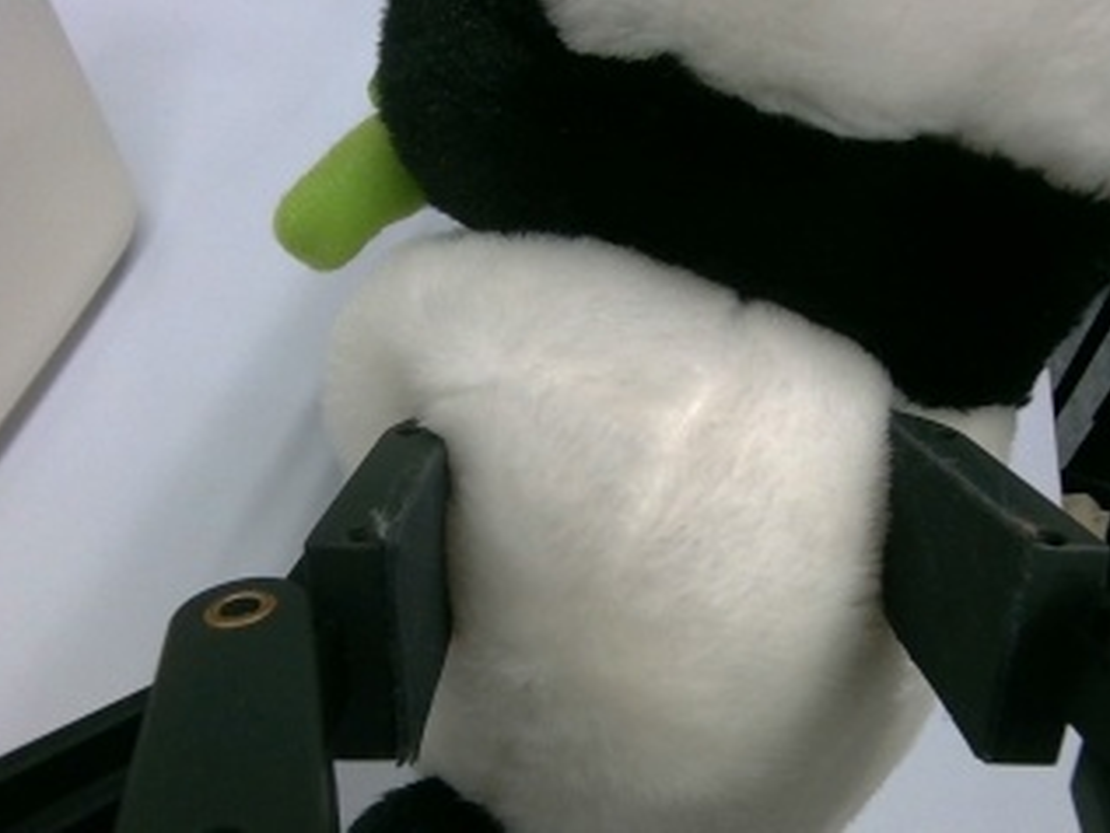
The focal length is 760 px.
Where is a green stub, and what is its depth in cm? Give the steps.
Pixel: (358, 194)
Edge pixels: (318, 165), (370, 235)
Span in the image = √((370 − 318)² + (235 − 165)²) = 87 px
Actual span ≈ 1.4 cm
Depth = focal length × actual span / span in the image = 760 × 1.4 / 87 = 12.2 cm
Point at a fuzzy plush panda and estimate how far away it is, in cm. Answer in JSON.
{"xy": [803, 197], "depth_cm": 10.9}
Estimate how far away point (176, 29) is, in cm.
32.2
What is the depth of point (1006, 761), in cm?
7.3
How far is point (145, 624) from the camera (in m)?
0.19
